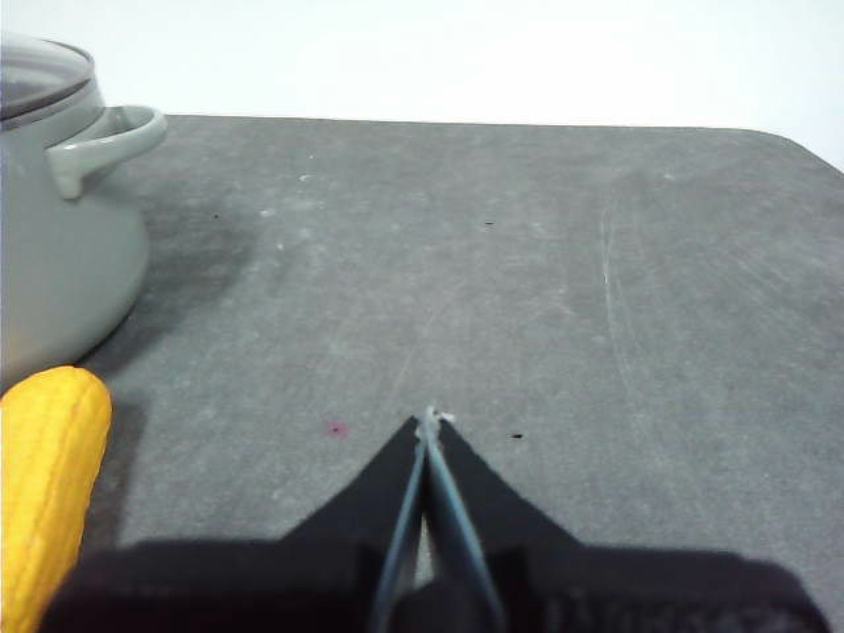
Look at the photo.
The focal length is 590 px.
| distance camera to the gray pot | 11.4 inches |
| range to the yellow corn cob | 9.5 inches |
